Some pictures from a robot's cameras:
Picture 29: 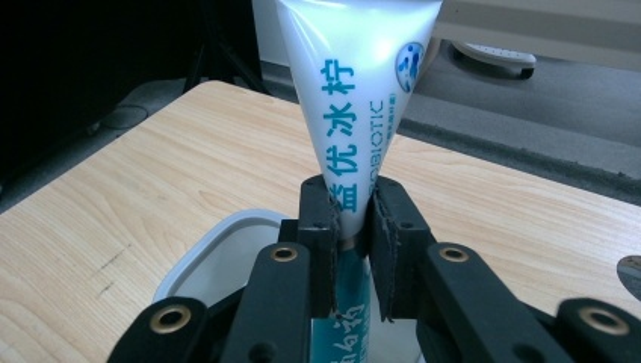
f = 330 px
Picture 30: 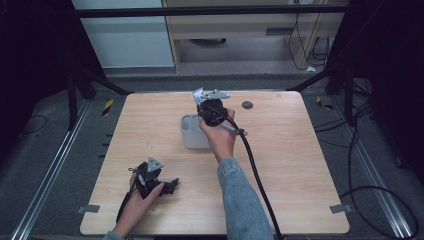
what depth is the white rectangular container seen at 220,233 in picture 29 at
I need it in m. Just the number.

0.167

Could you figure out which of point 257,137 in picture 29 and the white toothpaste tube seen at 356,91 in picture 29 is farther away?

point 257,137 in picture 29

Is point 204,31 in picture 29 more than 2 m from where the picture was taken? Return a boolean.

False

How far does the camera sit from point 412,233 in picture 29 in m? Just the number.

0.075

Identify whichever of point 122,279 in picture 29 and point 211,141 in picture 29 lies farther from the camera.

point 211,141 in picture 29

